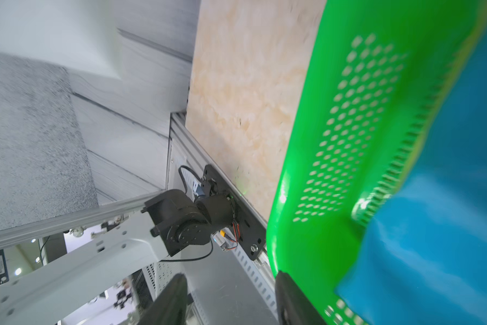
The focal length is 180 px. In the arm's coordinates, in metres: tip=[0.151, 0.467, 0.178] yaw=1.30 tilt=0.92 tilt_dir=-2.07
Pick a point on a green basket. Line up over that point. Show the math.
Green basket: pixel (391, 52)
Spot straight below the gripper: (344, 202)
Error right in the picture: about 0.017 m
Error up in the picture: about 0.111 m
Picture right, in the arm's axes = (cos(yaw), sin(yaw)) = (cos(1.30), sin(1.30)) = (0.267, 0.964)
Picture up, in the arm's axes = (-sin(yaw), cos(yaw)) = (-0.964, 0.267)
Move = error right * picture right + error up * picture up = 0.017 * (0.267, 0.964) + 0.111 * (-0.964, 0.267) = (-0.102, 0.046) m
New position = tip + move = (0.151, 0.467) + (-0.102, 0.046) = (0.049, 0.513) m
Distance to move = sqrt((-0.102)^2 + 0.046^2) = 0.112 m
Lined up to begin with (within 0.02 m)? 0.112 >= 0.02, so no
